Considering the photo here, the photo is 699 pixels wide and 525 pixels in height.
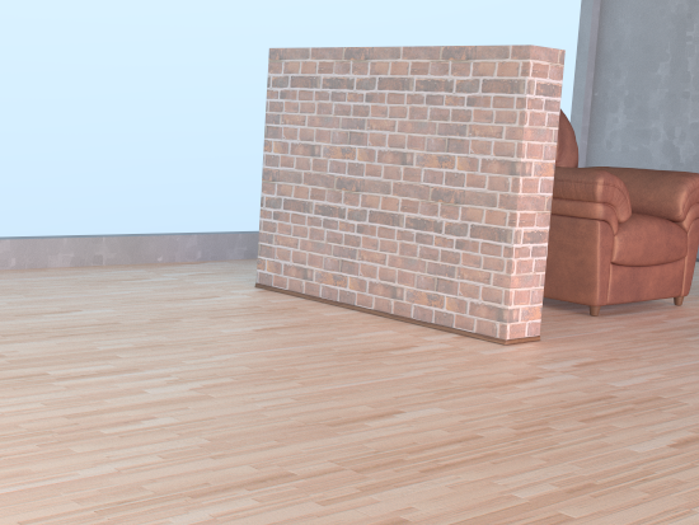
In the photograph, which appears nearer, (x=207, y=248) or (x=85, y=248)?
(x=85, y=248)

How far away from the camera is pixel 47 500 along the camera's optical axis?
2.13 m

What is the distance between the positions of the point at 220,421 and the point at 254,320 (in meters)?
1.44

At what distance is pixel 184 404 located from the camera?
9.54ft

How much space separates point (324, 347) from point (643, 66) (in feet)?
15.6

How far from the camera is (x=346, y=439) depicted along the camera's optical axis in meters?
2.70

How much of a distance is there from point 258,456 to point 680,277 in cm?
329

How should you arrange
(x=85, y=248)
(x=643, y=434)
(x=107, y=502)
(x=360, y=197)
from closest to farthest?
(x=107, y=502) → (x=643, y=434) → (x=360, y=197) → (x=85, y=248)

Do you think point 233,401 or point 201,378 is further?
point 201,378

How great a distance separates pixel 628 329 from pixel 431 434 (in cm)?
201

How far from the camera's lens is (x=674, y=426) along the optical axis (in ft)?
9.98

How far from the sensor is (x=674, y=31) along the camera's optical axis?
7.57 metres

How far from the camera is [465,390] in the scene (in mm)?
3292

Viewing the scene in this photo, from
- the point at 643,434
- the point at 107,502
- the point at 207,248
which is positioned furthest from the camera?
the point at 207,248

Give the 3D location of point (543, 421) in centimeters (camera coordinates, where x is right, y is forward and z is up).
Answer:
(51, 300, -42)

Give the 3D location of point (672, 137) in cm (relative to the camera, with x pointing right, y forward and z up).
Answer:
(215, 760, 83)

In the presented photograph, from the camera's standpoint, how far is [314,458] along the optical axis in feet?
8.27

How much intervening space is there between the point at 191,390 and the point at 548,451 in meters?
0.98

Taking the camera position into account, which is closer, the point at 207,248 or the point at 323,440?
the point at 323,440

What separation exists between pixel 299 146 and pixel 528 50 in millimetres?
1228

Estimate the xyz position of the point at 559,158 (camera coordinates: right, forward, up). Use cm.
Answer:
(103, 556, 51)

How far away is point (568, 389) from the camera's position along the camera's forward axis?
3.40 meters

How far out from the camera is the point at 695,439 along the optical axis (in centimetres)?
293
